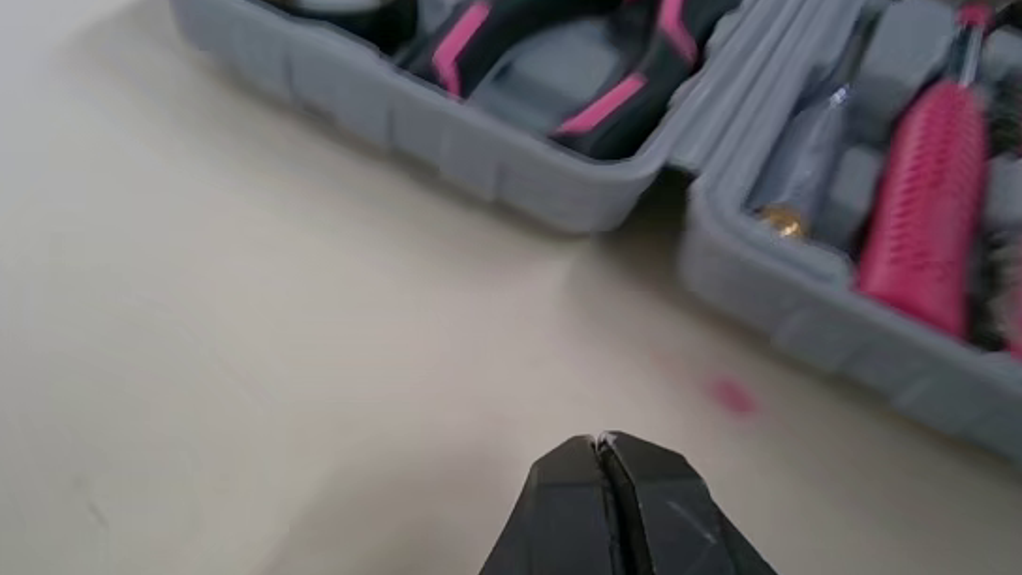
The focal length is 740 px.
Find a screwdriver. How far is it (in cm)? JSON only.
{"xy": [932, 185], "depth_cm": 16.0}
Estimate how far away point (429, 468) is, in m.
0.121
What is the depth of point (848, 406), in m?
0.144
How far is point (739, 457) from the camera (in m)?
0.134
